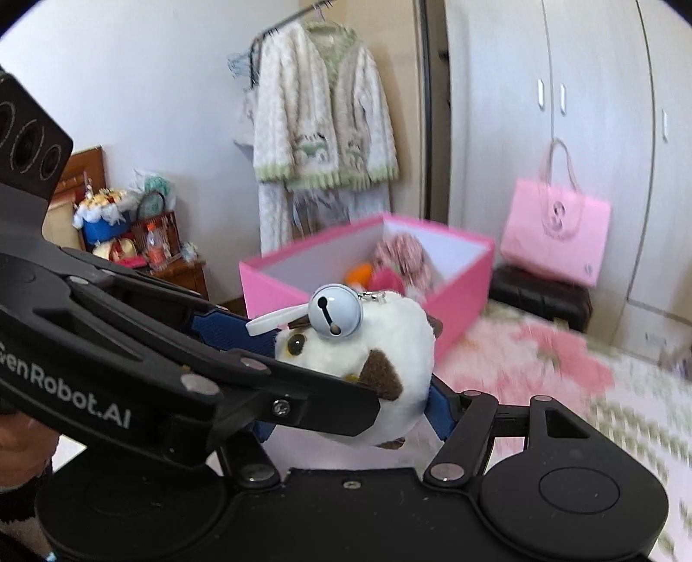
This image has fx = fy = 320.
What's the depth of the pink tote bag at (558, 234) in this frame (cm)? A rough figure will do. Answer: 76 centimeters
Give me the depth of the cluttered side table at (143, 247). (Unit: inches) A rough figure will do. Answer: 42 inches
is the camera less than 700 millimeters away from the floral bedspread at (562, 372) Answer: yes
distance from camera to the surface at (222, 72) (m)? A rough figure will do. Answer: 1.12 meters
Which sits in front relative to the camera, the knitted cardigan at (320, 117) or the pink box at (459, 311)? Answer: the pink box
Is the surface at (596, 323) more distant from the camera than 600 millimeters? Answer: yes
